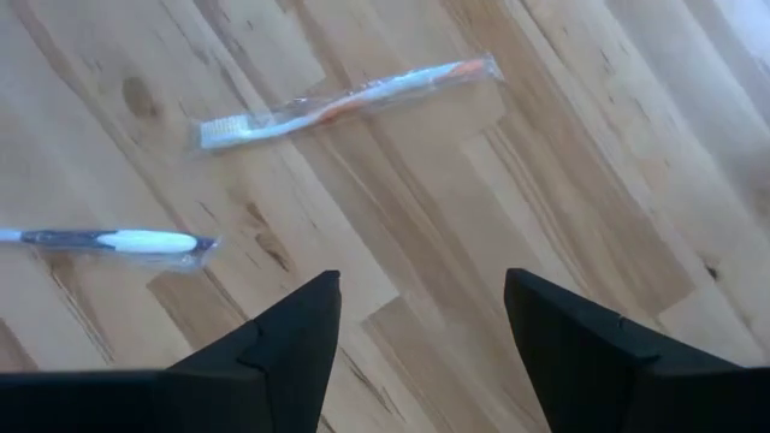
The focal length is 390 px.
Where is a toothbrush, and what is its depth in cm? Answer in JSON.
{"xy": [229, 131], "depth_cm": 25.1}
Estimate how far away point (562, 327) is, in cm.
7.7
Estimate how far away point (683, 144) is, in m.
0.259
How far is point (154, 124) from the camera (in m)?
0.253
